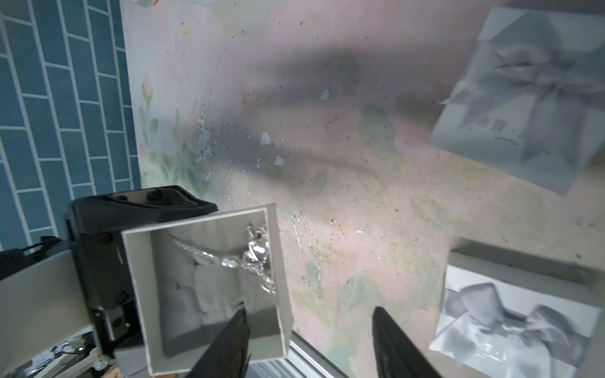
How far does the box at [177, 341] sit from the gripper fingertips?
0.078 meters
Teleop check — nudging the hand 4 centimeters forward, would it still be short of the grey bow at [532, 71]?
yes
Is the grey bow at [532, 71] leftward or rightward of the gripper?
right
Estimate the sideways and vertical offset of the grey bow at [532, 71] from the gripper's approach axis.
right 0.117 meters and up 0.093 meters
